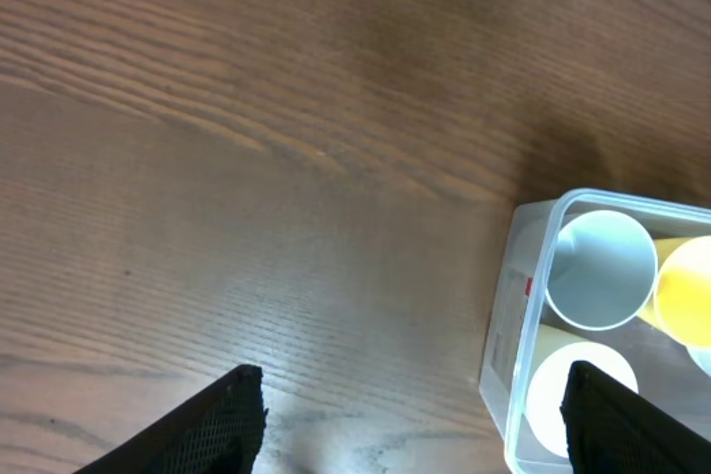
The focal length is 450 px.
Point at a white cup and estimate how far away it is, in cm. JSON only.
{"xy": [606, 262], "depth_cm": 32.2}
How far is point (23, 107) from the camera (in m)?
0.31
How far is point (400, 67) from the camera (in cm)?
34.1
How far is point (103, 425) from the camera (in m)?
0.33
